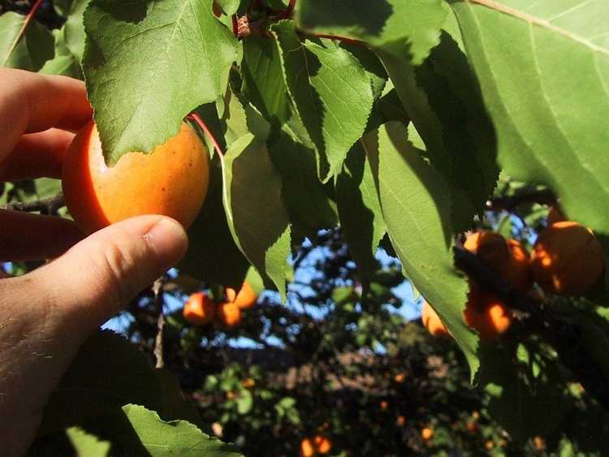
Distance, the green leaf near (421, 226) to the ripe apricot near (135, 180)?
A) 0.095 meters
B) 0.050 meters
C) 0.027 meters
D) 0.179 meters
A
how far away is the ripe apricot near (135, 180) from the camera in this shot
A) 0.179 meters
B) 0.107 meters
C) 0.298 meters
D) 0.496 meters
C
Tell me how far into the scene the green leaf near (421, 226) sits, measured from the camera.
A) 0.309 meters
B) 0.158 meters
A
